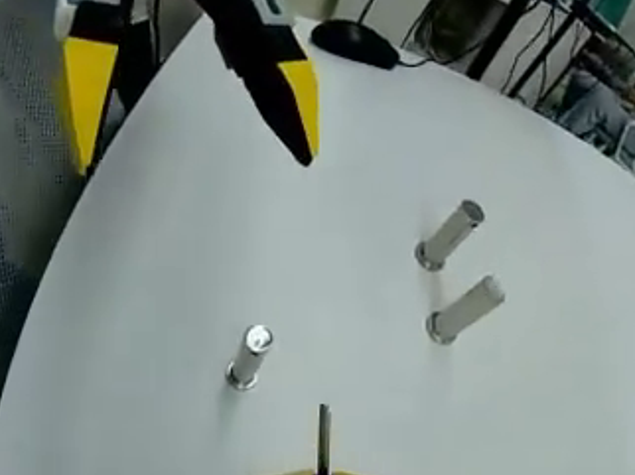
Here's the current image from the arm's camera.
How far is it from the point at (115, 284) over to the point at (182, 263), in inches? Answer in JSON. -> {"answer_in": 1.8}
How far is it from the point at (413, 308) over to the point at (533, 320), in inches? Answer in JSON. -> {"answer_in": 5.0}
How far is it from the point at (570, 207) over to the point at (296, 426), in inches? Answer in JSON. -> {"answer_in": 17.3}
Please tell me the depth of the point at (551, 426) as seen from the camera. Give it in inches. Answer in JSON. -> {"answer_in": 10.8}
